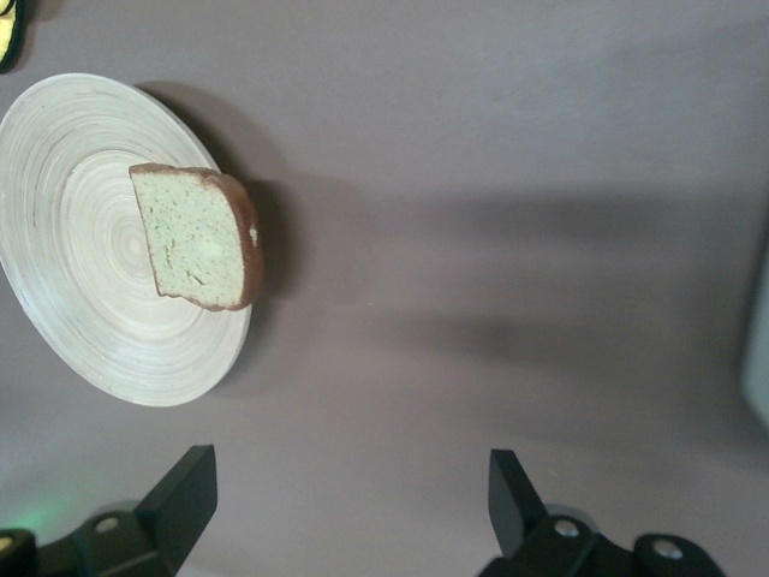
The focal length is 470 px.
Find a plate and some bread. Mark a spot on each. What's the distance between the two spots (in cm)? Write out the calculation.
Plate: at (73, 132), depth ≈ 40.5 cm
Bread: at (198, 213), depth ≈ 34.7 cm
Offset across the image ≈ 15.7 cm
Depth offset = 40.5 − 34.7 = 5.8 cm
Total distance = √(offset across the image² + depth offset²) = √(15.7² + 5.8²) = 16.7 cm
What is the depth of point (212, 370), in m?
0.43
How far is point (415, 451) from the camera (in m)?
0.41
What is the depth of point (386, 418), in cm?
41.1
